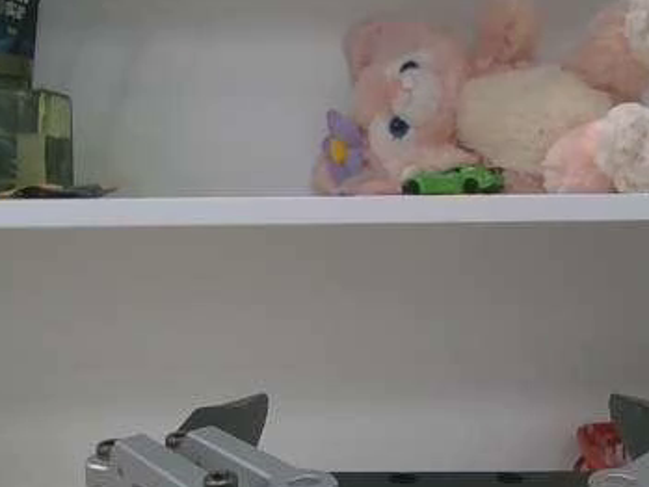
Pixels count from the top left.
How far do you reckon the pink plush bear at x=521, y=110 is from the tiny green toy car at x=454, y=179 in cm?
Around 9.7 centimetres

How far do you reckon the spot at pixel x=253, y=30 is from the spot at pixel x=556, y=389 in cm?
Around 46.7 centimetres

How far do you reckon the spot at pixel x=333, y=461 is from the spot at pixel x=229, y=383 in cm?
Around 13.1 centimetres

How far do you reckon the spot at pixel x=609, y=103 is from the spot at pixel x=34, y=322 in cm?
Around 57.2 centimetres

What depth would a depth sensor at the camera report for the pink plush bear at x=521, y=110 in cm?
Around 59.0 centimetres

